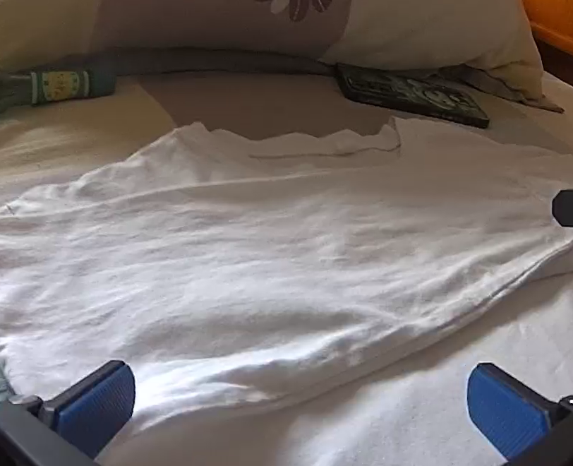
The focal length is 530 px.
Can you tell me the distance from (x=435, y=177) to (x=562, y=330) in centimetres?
15.7

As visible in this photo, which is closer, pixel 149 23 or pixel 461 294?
pixel 461 294

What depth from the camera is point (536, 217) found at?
0.348 metres

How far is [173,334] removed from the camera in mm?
210

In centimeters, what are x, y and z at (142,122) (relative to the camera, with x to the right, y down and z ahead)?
(-10.5, -8.1, 36.9)

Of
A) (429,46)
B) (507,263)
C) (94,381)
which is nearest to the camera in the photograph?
(94,381)

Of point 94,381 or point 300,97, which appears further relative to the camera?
point 300,97

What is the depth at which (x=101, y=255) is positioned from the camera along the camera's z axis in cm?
24.2

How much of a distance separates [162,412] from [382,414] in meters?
0.084

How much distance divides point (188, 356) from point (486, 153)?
0.339 m

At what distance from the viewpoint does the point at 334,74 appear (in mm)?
532

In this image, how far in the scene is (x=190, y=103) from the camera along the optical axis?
0.409 m

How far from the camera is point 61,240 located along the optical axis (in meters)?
0.246

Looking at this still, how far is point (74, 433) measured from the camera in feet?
0.340

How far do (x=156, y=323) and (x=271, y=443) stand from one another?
2.80 inches

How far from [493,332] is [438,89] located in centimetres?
37.8

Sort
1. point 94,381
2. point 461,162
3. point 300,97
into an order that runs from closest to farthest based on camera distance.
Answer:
point 94,381
point 461,162
point 300,97

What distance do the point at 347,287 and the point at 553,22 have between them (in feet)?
2.782

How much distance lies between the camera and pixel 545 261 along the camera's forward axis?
0.291 m

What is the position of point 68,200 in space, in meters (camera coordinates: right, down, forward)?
(-0.121, -0.019, 0.275)

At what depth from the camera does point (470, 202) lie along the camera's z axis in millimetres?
345

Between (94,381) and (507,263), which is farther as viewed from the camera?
(507,263)

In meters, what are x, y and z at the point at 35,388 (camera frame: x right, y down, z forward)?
(-0.092, 0.056, 0.171)
